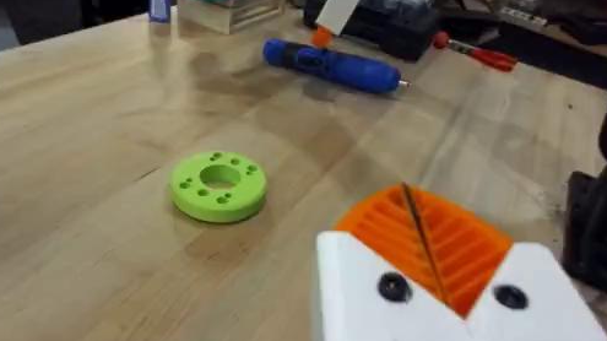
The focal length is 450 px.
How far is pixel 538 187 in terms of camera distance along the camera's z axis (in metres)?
0.541

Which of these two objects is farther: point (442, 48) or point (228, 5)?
point (442, 48)

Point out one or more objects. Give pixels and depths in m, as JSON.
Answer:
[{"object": "disc", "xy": [218, 187], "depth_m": 0.428}]

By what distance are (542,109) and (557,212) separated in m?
0.291

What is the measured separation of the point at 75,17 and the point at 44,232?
2.452 m

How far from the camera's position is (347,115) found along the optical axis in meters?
0.602

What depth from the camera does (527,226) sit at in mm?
474

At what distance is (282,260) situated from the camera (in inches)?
14.69

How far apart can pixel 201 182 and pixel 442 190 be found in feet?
0.862

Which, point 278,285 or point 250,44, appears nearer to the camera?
point 278,285

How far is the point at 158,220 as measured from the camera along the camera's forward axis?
38.5 centimetres

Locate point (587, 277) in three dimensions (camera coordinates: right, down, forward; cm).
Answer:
(26.1, 9.9, 41.4)

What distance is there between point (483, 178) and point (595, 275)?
0.159m

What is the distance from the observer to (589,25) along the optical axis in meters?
1.169

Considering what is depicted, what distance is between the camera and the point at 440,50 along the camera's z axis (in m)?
0.884

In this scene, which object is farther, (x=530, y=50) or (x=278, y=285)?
(x=530, y=50)

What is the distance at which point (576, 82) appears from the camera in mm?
867

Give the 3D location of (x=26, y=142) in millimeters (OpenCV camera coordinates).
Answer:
(-275, -27, 438)
